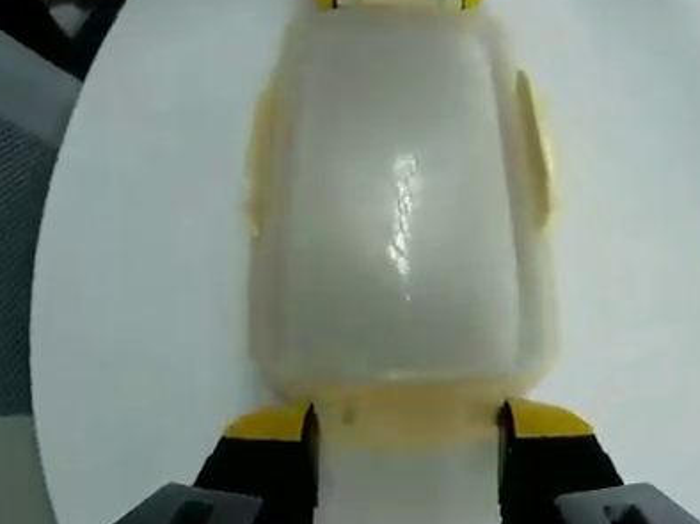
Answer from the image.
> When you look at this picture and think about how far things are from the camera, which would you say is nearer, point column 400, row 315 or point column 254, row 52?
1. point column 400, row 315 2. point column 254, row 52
1. point column 400, row 315
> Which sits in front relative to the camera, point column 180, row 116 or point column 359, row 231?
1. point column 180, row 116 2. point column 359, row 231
2. point column 359, row 231
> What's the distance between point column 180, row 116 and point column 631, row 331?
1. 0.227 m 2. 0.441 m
1. 0.227 m
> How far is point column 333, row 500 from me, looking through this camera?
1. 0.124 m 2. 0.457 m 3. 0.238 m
1. 0.124 m
